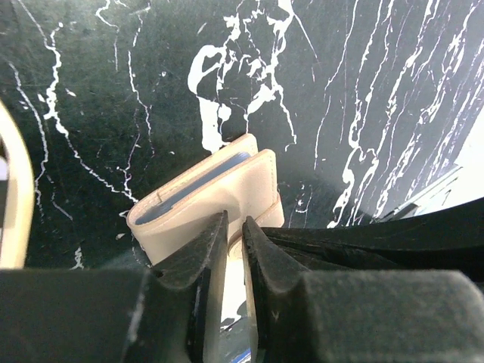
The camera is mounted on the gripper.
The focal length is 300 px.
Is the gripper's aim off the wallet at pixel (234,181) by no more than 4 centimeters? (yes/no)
yes
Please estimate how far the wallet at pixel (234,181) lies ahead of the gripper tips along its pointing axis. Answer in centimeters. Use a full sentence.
Depth-wise, along the approach, the wallet at pixel (234,181) lies in front of the fingers by 0.8 centimeters.
